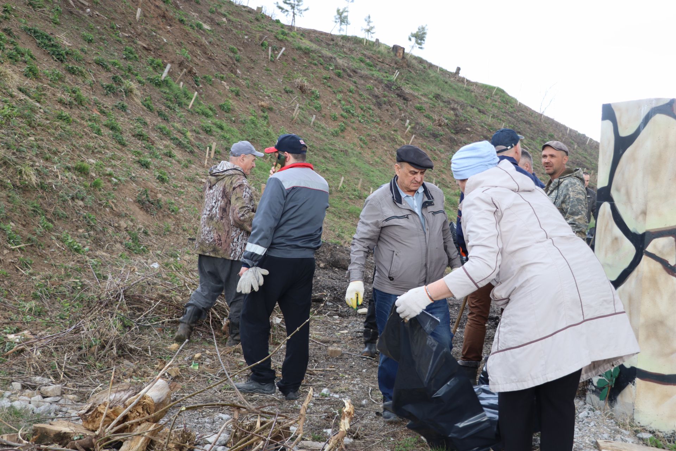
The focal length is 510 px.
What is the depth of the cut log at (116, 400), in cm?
266.0
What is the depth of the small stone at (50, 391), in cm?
352.3
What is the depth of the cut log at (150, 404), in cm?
272.9
